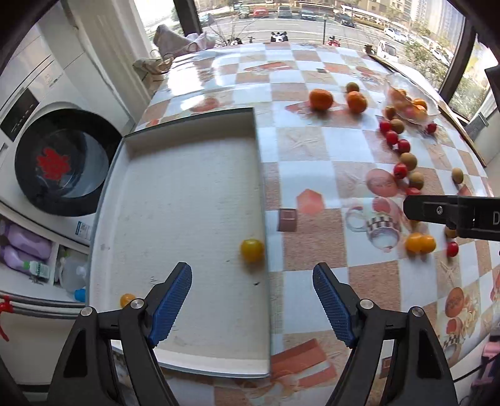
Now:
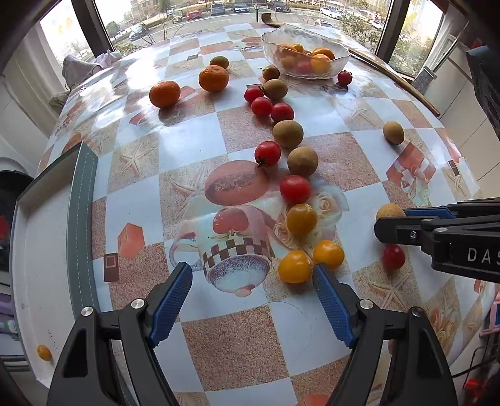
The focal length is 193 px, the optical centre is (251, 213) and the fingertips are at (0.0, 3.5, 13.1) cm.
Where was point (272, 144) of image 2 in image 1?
[403, 165]
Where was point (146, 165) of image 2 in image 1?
[317, 150]
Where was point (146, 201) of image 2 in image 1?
[323, 177]
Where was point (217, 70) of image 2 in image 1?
[362, 97]
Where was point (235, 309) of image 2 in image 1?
[381, 260]
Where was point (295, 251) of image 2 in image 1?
[414, 230]
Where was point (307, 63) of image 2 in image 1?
[411, 110]
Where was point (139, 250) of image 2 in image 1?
[319, 211]
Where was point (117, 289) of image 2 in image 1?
[293, 238]
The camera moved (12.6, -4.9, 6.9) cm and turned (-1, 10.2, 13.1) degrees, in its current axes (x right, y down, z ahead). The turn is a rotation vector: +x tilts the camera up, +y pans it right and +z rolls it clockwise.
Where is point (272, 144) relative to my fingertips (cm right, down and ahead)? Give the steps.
Match in image 1: (403, 165)
Lens distortion: too large to triangulate
Depth ≈ 14.5 cm
Right of the camera ≈ 1.6 cm
Down from the camera ≈ -5.5 cm
Offset = (right, down, depth) - fingertips = (1.6, -5.5, 14.5) - (0.0, 3.5, 13.1) = (1.6, -9.0, 1.4) cm
Between the fingers? no
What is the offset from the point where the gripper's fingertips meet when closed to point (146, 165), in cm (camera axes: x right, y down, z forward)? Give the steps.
Match in image 1: (317, 150)
Lens distortion: too large to triangulate
Depth ≈ 16.6 cm
Right of the camera ≈ -10.4 cm
Down from the camera ≈ -4.7 cm
Offset = (right, down, depth) - fingertips = (-10.4, -4.7, 16.6) - (0.0, 3.5, 13.1) = (-10.4, -8.2, 3.5) cm
Between the fingers? no
